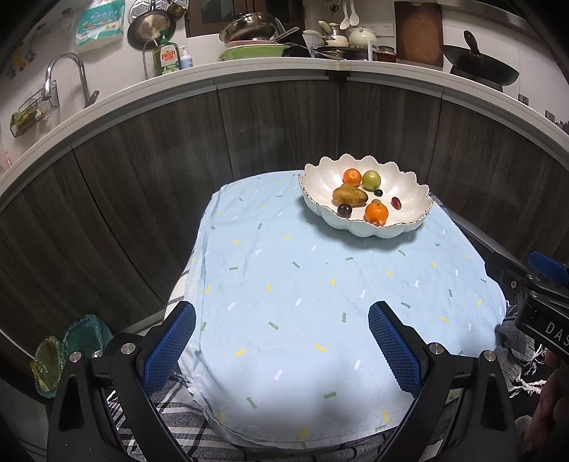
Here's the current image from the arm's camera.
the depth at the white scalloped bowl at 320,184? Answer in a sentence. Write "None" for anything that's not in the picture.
The estimated depth of the white scalloped bowl at 320,184 from the camera is 49.4 centimetres.
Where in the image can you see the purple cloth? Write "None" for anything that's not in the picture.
None
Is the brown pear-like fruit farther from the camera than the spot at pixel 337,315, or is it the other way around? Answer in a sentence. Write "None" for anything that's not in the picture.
From the camera's viewpoint, the farther of the brown pear-like fruit and the spot at pixel 337,315 is the brown pear-like fruit.
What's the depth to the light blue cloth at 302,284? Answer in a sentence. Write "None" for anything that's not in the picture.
From the look of it, the light blue cloth at 302,284 is 32.6 centimetres from the camera.
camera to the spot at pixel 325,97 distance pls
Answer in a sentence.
Seen from the camera, the spot at pixel 325,97 lies at a depth of 63.6 centimetres.
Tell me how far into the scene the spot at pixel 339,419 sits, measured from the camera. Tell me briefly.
The depth of the spot at pixel 339,419 is 17.6 centimetres.
